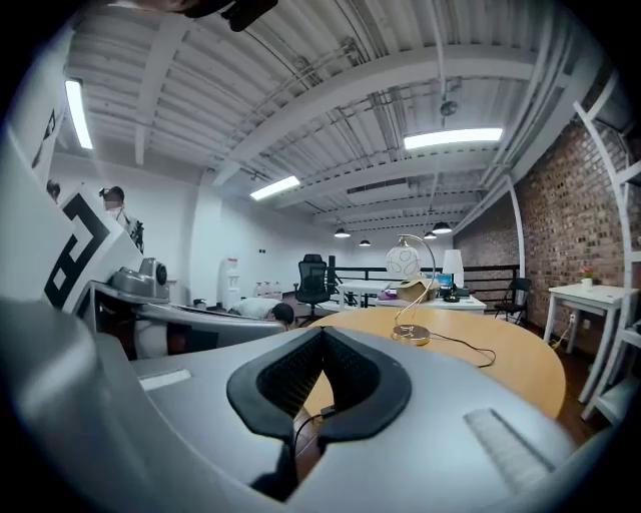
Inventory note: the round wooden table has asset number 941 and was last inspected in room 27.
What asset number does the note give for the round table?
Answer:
Asset number 941
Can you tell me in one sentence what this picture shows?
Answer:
A fisheye view past a grey and black gripper shows a round wooden table with a lamp on it, in a white-ceilinged workspace with desks, chairs, a brick wall and a few people off to the left.
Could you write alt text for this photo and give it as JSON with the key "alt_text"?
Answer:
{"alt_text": "Wide-angle view from a robot gripper of a round wooden table with a lamp, in an open workspace with a brick wall"}
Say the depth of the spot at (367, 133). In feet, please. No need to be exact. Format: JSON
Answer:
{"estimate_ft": 6}
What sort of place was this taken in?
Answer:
It is an indoor, loft-like office or workshop with exposed ceiling beams.
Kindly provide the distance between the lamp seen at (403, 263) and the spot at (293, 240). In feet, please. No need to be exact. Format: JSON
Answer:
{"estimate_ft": 15}
